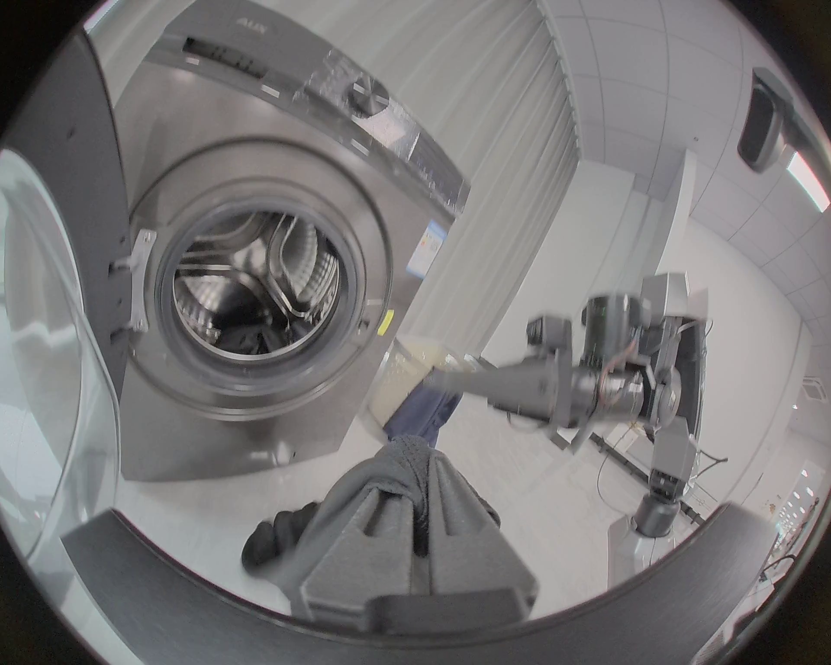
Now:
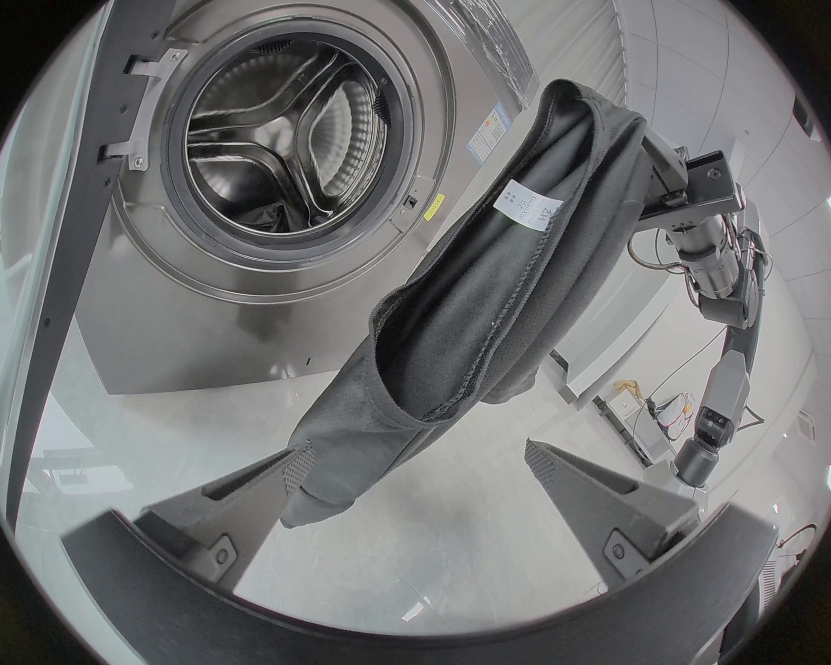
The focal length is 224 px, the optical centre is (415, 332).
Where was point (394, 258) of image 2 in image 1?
[358, 366]
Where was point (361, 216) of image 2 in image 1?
[324, 341]
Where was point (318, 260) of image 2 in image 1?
[292, 381]
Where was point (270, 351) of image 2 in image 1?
[261, 448]
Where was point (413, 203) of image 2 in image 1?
[367, 323]
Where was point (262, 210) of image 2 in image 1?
[245, 333]
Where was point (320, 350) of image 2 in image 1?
[304, 443]
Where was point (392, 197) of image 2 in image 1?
[348, 323]
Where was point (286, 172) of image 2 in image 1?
[263, 288]
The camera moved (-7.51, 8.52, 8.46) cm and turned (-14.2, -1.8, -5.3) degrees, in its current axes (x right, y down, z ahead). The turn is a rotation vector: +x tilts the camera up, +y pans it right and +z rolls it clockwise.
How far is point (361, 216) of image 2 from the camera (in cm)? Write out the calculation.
In image 1: (324, 341)
Lens distortion: too large to triangulate
Depth by eye ≈ 33.9 cm
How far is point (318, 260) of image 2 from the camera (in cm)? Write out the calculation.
In image 1: (292, 381)
Lens distortion: too large to triangulate
Depth by eye ≈ 33.0 cm
